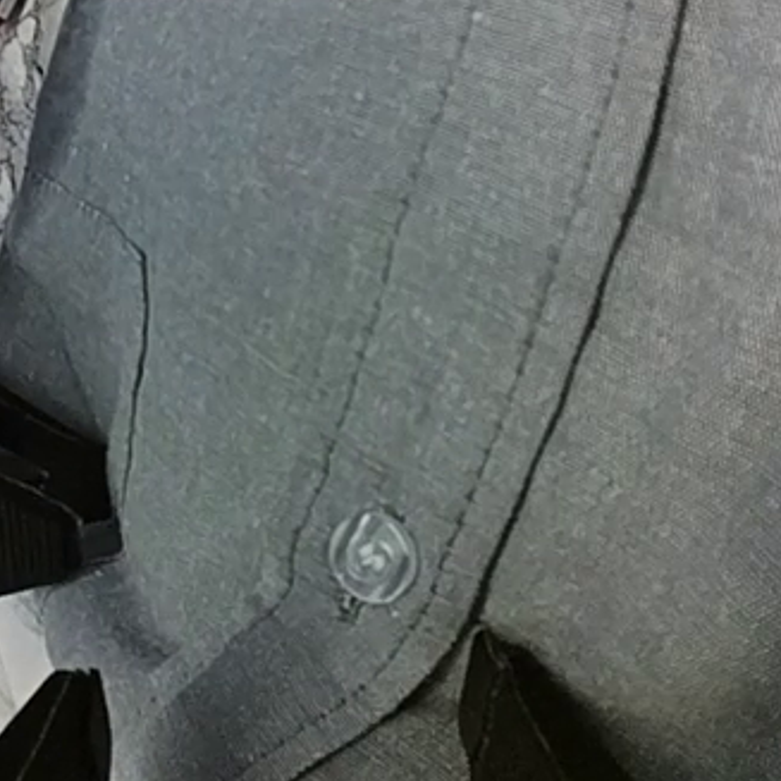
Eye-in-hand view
Q1. For alignment with the grey cloth at 603,232, how should the TCP move sideways and vertically in the tool frame, in centimetres? Leave out the unit. Count left and down as positive.
A1. [-3.9, -5.3]

Q2. Forward gap along the tool axis between gripper tips and the grey cloth at 603,232, in centimetres? Leave out the unit.
A2. 2.6

